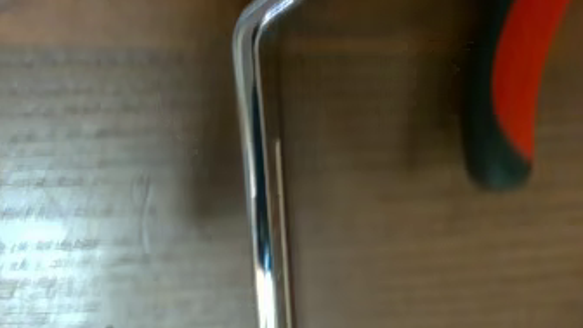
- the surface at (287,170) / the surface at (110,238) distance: 4 cm.
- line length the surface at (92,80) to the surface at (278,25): 4 cm.
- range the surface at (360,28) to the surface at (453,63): 2 cm.
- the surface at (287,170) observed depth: 12 cm.
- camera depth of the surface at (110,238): 12 cm.
